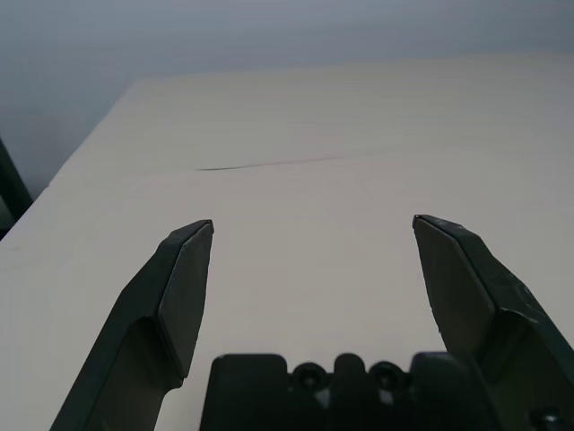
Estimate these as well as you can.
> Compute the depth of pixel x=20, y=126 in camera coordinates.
0.823 metres
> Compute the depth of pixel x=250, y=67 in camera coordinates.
0.771 metres
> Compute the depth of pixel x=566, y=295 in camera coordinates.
0.255 metres
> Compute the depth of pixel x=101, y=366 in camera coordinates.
0.066 metres
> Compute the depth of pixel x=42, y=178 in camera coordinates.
0.896 metres
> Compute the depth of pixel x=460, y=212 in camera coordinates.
0.339 metres
